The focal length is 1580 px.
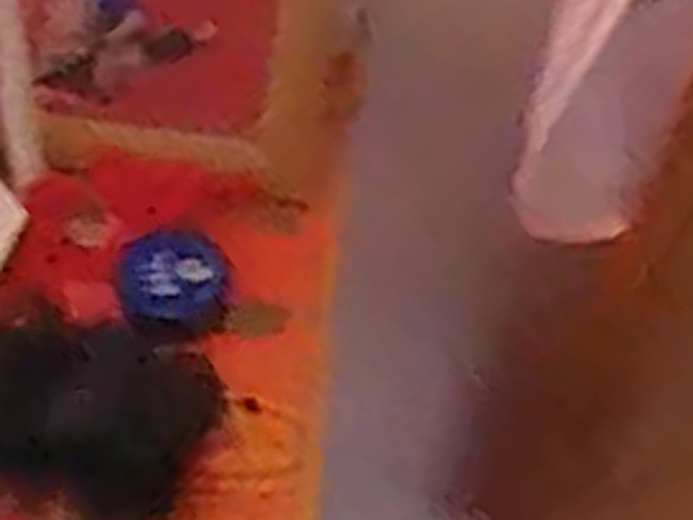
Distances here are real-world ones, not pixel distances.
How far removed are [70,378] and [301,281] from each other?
0.382 feet

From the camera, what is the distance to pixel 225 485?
68.4 centimetres

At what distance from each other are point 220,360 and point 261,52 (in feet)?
0.487

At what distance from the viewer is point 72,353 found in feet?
2.304

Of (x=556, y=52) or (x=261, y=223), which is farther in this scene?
(x=261, y=223)

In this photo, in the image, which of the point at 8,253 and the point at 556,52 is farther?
the point at 8,253

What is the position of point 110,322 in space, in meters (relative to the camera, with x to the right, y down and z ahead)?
(-0.107, 0.029, 0.714)

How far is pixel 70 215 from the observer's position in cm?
73.2

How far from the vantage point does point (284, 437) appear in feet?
2.302

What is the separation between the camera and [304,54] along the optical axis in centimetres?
76.4

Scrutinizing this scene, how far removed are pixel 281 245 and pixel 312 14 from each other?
111mm

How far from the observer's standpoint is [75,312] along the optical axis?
71.1 centimetres

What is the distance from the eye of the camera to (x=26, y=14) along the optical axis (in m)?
0.746

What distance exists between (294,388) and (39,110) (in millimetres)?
186

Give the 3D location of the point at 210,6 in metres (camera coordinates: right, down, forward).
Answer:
(-0.064, -0.119, 0.738)

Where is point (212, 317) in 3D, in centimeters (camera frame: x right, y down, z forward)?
(-6.1, 2.6, 72.1)

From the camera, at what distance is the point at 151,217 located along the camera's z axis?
29.13 inches

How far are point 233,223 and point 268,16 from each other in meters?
0.099

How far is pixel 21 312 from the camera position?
0.706 metres

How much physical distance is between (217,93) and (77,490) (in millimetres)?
205
